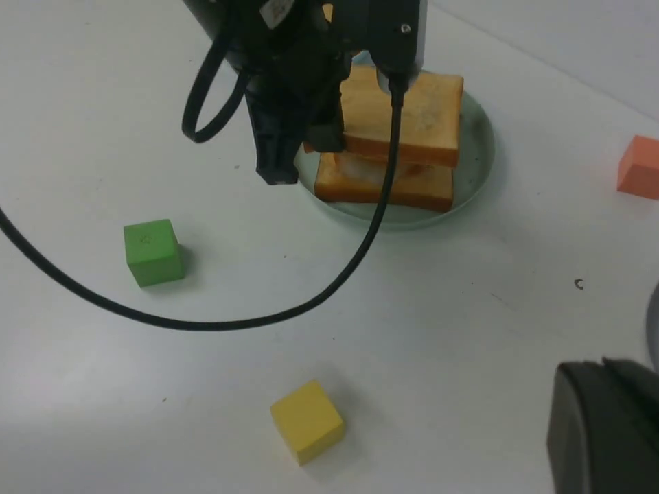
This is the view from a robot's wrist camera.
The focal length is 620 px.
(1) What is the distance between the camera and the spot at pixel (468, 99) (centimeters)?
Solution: Approx. 57.7 cm
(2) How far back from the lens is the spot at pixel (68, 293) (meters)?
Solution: Approx. 0.487 m
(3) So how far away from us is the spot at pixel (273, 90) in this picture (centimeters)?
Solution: Approx. 37.2 cm
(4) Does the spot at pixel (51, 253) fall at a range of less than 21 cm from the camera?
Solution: No
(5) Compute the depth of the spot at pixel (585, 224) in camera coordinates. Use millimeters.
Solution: Approx. 519 mm
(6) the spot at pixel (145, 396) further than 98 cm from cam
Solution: No
